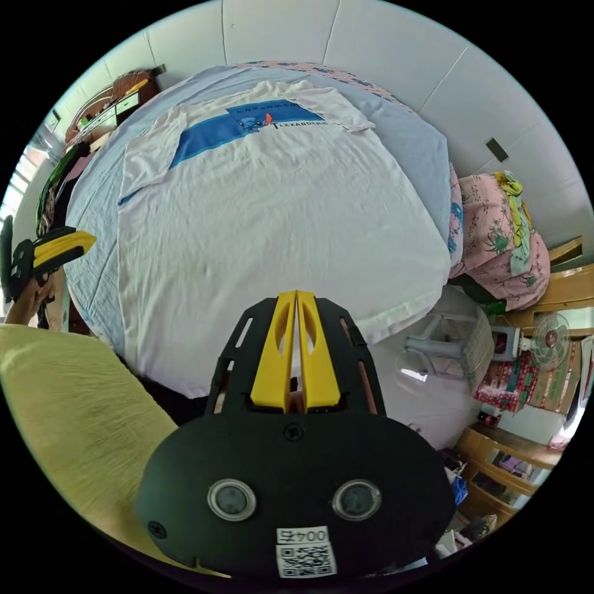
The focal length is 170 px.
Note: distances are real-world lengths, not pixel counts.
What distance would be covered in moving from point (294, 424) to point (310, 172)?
0.369 meters

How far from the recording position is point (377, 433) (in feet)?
0.141

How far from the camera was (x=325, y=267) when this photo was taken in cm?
26.8

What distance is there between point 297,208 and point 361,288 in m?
0.174

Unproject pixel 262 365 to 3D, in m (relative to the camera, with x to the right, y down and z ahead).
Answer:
(-0.016, 0.027, 0.071)

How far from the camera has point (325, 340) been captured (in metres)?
0.082

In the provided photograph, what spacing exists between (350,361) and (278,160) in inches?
14.10

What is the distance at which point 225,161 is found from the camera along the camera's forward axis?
0.815 feet

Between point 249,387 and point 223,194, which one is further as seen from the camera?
point 223,194

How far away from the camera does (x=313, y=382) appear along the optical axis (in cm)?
6.5

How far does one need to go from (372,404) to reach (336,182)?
0.365 metres

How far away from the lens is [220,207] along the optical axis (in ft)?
0.850

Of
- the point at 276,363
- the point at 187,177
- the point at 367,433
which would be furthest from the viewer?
the point at 187,177

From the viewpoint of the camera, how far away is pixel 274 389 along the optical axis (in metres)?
0.062

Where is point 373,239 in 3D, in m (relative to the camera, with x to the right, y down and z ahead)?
(0.130, -0.109, 0.276)

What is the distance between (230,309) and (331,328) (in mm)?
207

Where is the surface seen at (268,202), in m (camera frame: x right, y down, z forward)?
(-0.052, -0.172, 0.269)

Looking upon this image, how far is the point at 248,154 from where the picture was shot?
9.54 inches

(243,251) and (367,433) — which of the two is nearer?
(367,433)

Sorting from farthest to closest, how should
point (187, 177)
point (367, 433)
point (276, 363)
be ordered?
point (187, 177)
point (276, 363)
point (367, 433)

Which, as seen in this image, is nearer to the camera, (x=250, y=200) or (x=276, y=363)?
(x=276, y=363)

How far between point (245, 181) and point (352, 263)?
23.5 centimetres

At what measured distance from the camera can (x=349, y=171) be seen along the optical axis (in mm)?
297
